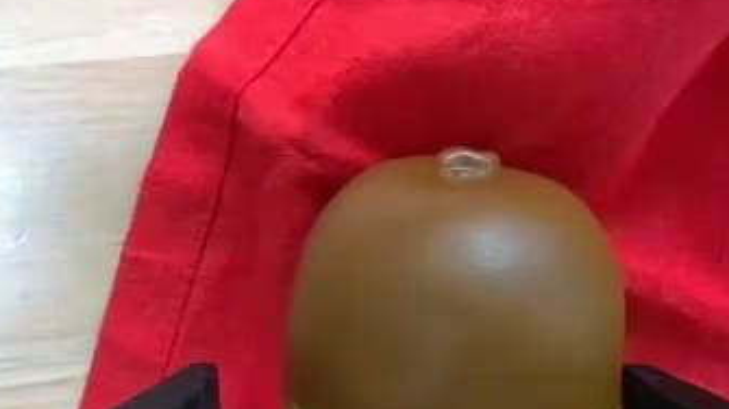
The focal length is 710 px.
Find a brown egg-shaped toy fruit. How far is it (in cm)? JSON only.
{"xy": [458, 301], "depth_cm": 8.8}
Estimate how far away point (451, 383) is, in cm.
8.8
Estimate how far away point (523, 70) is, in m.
0.103
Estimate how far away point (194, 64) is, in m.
0.116
